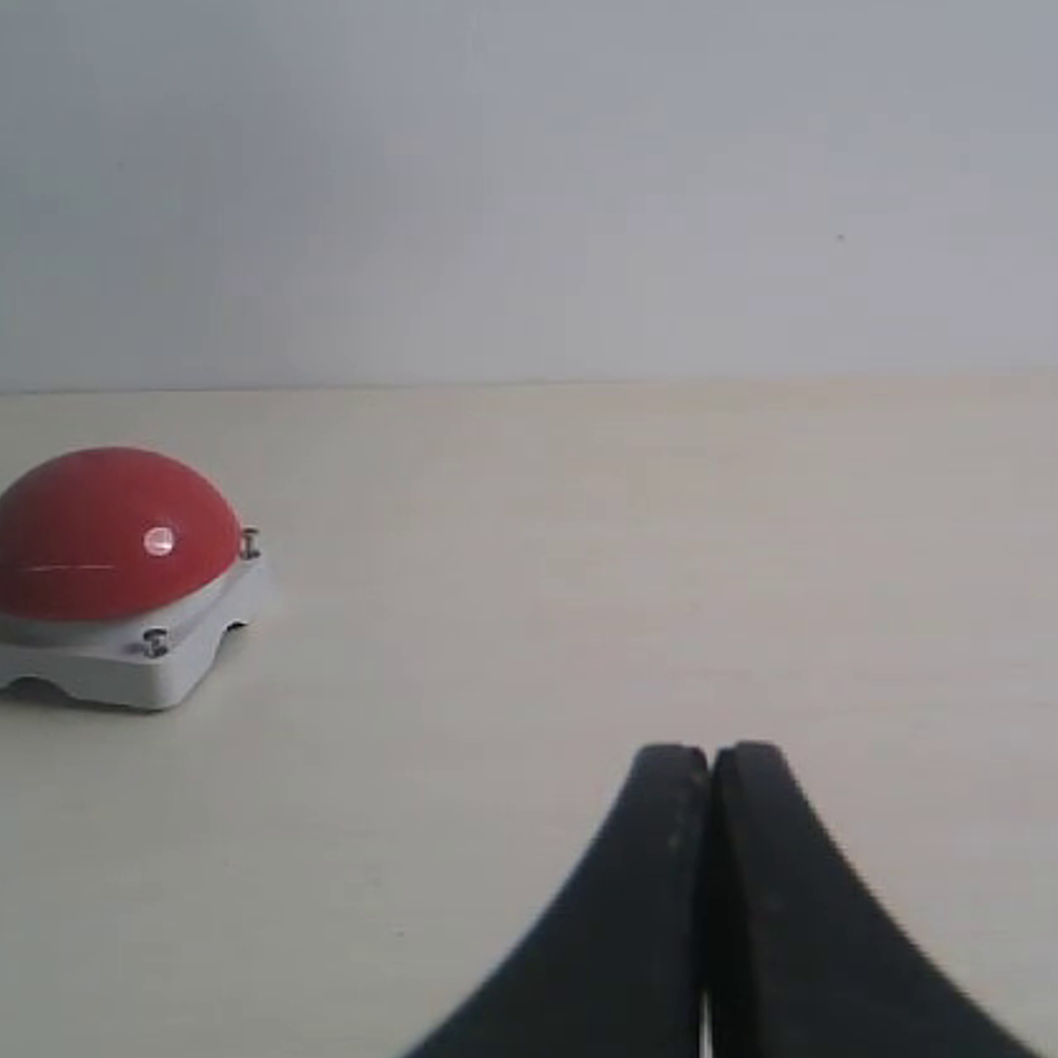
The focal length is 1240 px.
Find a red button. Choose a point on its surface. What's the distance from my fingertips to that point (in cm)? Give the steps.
Where the fingertips would meet: pixel (718, 836), depth ≈ 12.0 cm
Red button: pixel (104, 541), depth ≈ 44.0 cm
Forward = object depth - fingertip depth = 44.0 - 12.0 = 32.0 cm
Right of the fingertips ≈ -21.1 cm
Down from the fingertips ≈ -1.5 cm
Straight-line distance = √(forward² + right² + down²) = √(32.0² + (-21.1)² + (-1.5)²) = 38.4 cm
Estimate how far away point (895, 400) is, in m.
0.662
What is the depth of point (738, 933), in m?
0.090
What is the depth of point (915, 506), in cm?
56.3
